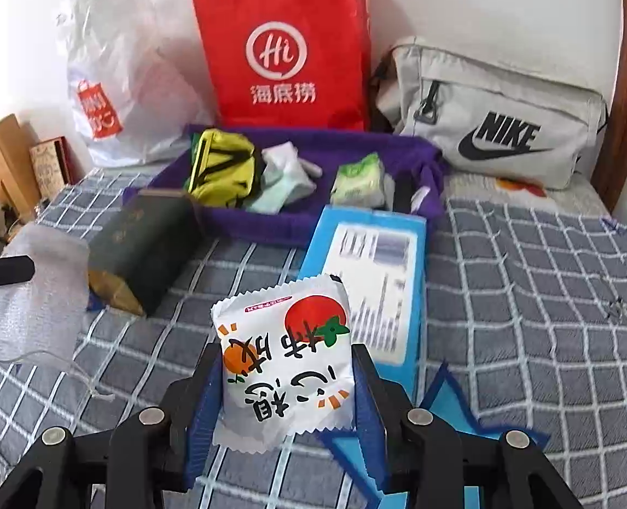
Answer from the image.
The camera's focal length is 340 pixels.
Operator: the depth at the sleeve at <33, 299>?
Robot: 17.1 cm.
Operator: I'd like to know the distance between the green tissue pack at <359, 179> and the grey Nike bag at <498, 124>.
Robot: Approximately 21.9 cm.
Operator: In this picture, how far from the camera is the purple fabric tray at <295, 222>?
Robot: Its depth is about 31.5 cm.
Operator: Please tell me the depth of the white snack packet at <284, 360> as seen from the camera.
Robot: Depth: 11.1 cm.
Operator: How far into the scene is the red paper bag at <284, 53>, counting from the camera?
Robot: Around 39.8 cm.
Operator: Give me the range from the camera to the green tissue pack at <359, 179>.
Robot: Approximately 35.1 cm.
